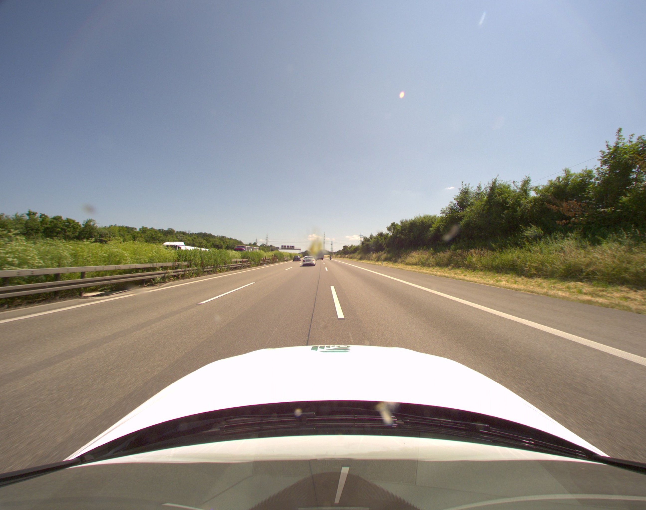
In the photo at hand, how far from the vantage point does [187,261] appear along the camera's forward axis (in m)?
16.2

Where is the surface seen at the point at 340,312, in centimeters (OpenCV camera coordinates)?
(36, 161, 667)

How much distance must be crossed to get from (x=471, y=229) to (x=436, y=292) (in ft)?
60.3

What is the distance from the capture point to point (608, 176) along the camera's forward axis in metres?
13.0

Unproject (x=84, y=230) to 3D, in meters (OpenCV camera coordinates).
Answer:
(-36.07, -3.35, 35.84)

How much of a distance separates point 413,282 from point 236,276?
13.1 m

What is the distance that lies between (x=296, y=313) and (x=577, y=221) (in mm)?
17642

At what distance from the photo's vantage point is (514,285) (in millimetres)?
11805

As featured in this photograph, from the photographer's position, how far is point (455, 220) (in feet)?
90.9

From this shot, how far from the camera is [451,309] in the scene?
6.64 m

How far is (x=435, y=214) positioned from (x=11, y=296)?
3847cm

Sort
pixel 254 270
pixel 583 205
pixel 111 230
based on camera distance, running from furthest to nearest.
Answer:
pixel 111 230, pixel 254 270, pixel 583 205

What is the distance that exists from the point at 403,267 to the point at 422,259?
3354mm

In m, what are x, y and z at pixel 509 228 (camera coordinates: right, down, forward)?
(14.17, -1.96, 18.88)

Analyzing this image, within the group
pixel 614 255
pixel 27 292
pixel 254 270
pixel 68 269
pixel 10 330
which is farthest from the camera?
pixel 254 270

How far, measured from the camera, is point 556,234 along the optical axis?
14.9m

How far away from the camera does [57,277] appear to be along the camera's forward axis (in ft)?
27.6

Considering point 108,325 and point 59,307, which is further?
point 59,307

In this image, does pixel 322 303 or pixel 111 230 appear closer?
pixel 322 303

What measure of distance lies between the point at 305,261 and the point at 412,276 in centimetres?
1740

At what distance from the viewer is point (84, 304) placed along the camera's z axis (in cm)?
817

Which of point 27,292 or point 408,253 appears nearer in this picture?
point 27,292

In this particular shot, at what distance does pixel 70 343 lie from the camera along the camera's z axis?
14.4 ft
